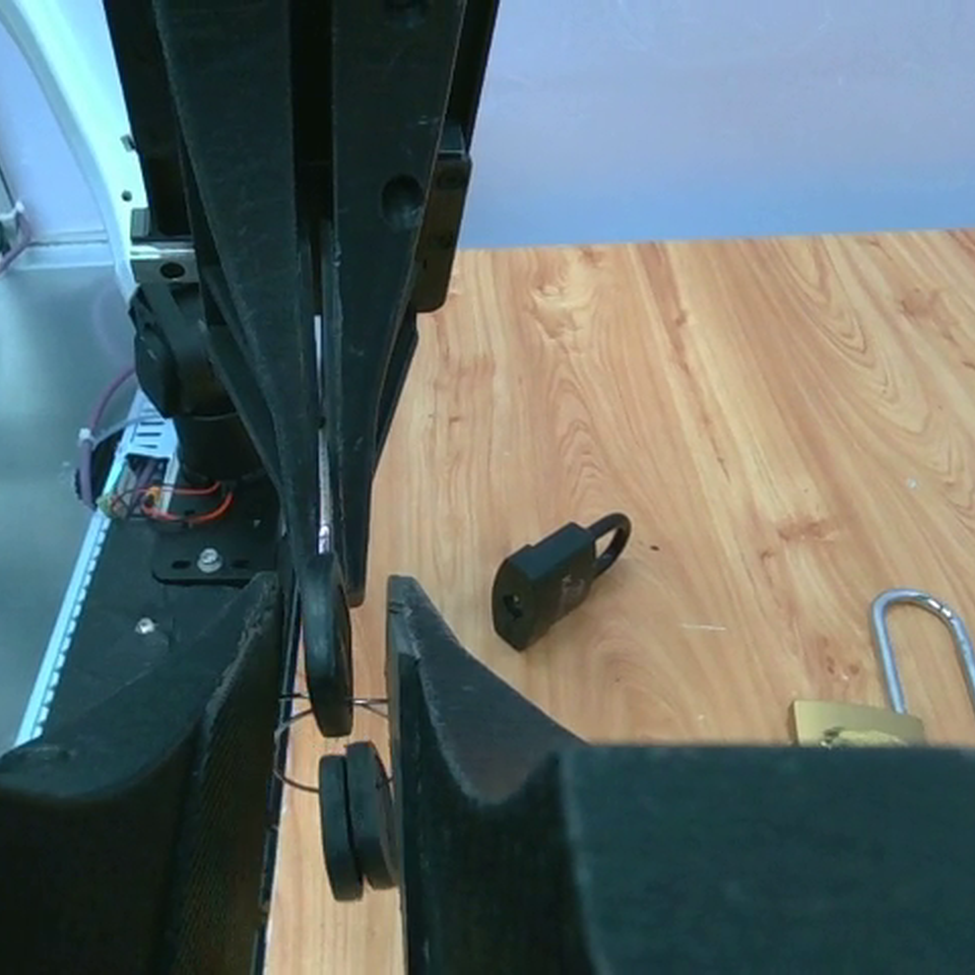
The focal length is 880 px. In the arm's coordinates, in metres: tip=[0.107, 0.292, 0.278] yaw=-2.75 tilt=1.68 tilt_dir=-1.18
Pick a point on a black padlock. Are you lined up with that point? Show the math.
Black padlock: at (543, 577)
Spot straight below the gripper: (337, 597)
Gap right in the image ≈ 0.081 m
Gap up in the image ≈ 0.177 m
Image right, in the arm's axes = (cos(yaw), sin(yaw)) = (cos(-2.75), sin(-2.75)) = (-0.924, -0.382)
Image up, in the arm's axes = (-sin(yaw), cos(yaw)) = (0.382, -0.924)
Move = gap right * image right + gap up * image up = 0.081 * (-0.924, -0.382) + 0.177 * (0.382, -0.924) = (-0.007, -0.194) m
Target = tip + move = (0.107, 0.292) + (-0.007, -0.194) = (0.100, 0.098) m
Length of the move = sqrt((-0.007)^2 + (-0.194)^2) = 0.194 m
Lined up (within 0.02 m)? 0.194 >= 0.02, so no
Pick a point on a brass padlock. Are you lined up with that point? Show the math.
Brass padlock: at (831, 722)
Spot straight below the gripper: (337, 597)
Gap right in the image ≈ 0.208 m
Gap up in the image ≈ 0.119 m (measured in the arm's xy plane; from this camera angle, the point appears below the landing spot)
Image right, in the arm's axes = (cos(yaw), sin(yaw)) = (cos(-2.75), sin(-2.75)) = (-0.924, -0.382)
Image up, in the arm's axes = (-sin(yaw), cos(yaw)) = (0.382, -0.924)
Move = gap right * image right + gap up * image up = 0.208 * (-0.924, -0.382) + 0.119 * (0.382, -0.924) = (-0.147, -0.189) m
Target = tip + move = (0.107, 0.292) + (-0.147, -0.189) = (-0.040, 0.103) m
Length of the move = sqrt((-0.147)^2 + (-0.189)^2) = 0.239 m
Lined up (within 0.02 m)? 0.239 >= 0.02, so no
